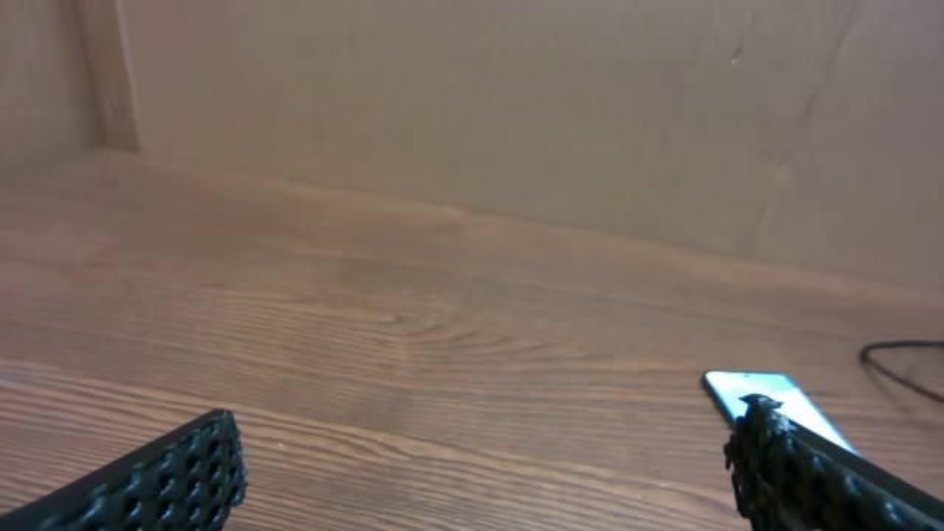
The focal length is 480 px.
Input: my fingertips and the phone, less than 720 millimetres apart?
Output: Yes.
